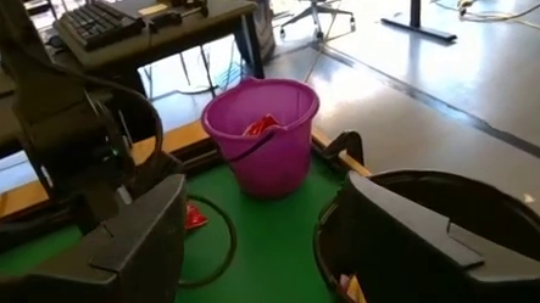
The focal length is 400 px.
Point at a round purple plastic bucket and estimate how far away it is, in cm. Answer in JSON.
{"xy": [267, 158], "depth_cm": 52.1}
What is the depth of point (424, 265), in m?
0.067
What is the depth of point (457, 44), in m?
2.825
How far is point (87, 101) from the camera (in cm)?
36.9
